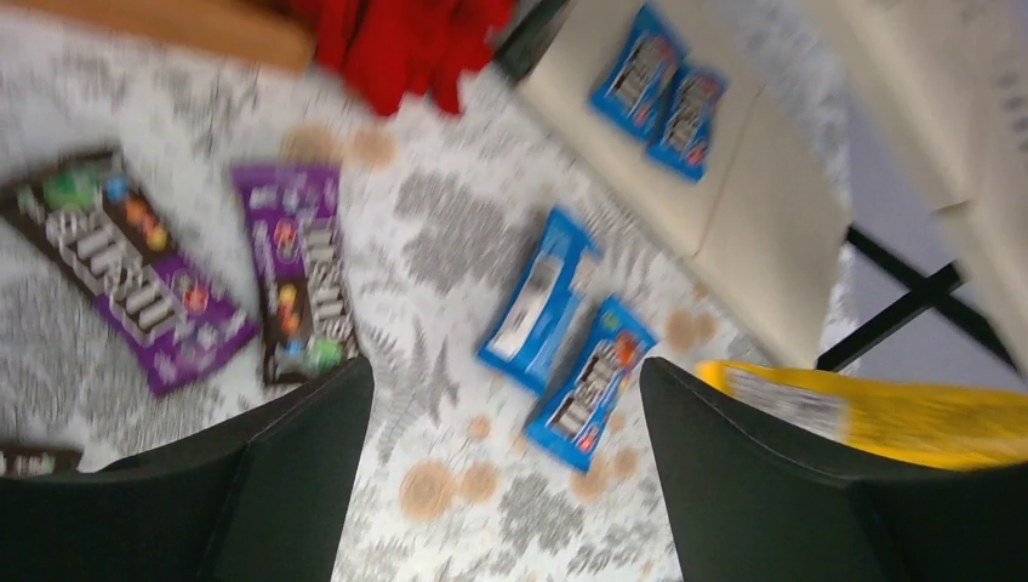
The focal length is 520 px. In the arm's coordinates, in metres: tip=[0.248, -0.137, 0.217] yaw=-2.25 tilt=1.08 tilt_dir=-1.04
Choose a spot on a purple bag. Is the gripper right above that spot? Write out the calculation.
Purple bag: at (76, 206)
Where the gripper would land: (322, 354)
Gap right in the image: about -0.124 m
Gap up in the image: about 0.072 m
Image right, in the arm's axes = (cos(yaw), sin(yaw)) = (cos(-2.25), sin(-2.25)) = (-0.628, -0.778)
Image up, in the arm's axes = (-sin(yaw), cos(yaw)) = (0.778, -0.628)
Move = gap right * image right + gap up * image up = -0.124 * (-0.628, -0.778) + 0.072 * (0.778, -0.628) = (0.134, 0.051) m
Target = tip + move = (0.248, -0.137) + (0.134, 0.051) = (0.382, -0.086) m
Length of the move = sqrt(0.134^2 + 0.051^2) = 0.143 m
Lined up (within 0.02 m)? 0.143 >= 0.02, so no
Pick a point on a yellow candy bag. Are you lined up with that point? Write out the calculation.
Yellow candy bag: at (932, 424)
Where the gripper would land: (322, 354)
Gap right in the image: about 0.146 m
Gap up in the image: about -0.023 m
Image right, in the arm's axes = (cos(yaw), sin(yaw)) = (cos(-2.25), sin(-2.25)) = (-0.628, -0.778)
Image up, in the arm's axes = (-sin(yaw), cos(yaw)) = (0.778, -0.628)
Move = gap right * image right + gap up * image up = 0.146 * (-0.628, -0.778) + (-0.023) * (0.778, -0.628) = (-0.110, -0.099) m
Target = tip + move = (0.248, -0.137) + (-0.110, -0.099) = (0.138, -0.236) m
Length of the move = sqrt((-0.110)^2 + (-0.099)^2) = 0.148 m
Lined up (within 0.02 m)? 0.148 >= 0.02, so no
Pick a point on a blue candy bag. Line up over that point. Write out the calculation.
Blue candy bag: at (565, 429)
Where the gripper would land: (322, 354)
Gap right in the image: about 0.182 m
Gap up in the image: about -0.059 m
Image right, in the arm's axes = (cos(yaw), sin(yaw)) = (cos(-2.25), sin(-2.25)) = (-0.628, -0.778)
Image up, in the arm's axes = (-sin(yaw), cos(yaw)) = (0.778, -0.628)
Move = gap right * image right + gap up * image up = 0.182 * (-0.628, -0.778) + (-0.059) * (0.778, -0.628) = (-0.160, -0.105) m
Target = tip + move = (0.248, -0.137) + (-0.160, -0.105) = (0.088, -0.242) m
Length of the move = sqrt((-0.160)^2 + (-0.105)^2) = 0.191 m
Lined up to begin with (within 0.02 m)? 0.191 >= 0.02, so no
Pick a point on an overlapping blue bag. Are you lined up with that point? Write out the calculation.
Overlapping blue bag: at (626, 96)
Where the gripper would land: (322, 354)
Gap right in the image: about 0.225 m
Gap up in the image: about 0.215 m
Image right, in the arm's axes = (cos(yaw), sin(yaw)) = (cos(-2.25), sin(-2.25)) = (-0.628, -0.778)
Image up, in the arm's axes = (-sin(yaw), cos(yaw)) = (0.778, -0.628)
Move = gap right * image right + gap up * image up = 0.225 * (-0.628, -0.778) + 0.215 * (0.778, -0.628) = (0.026, -0.310) m
Target = tip + move = (0.248, -0.137) + (0.026, -0.310) = (0.274, -0.447) m
Length of the move = sqrt(0.026^2 + (-0.310)^2) = 0.311 m
Lined up (within 0.02 m)? 0.311 >= 0.02, so no
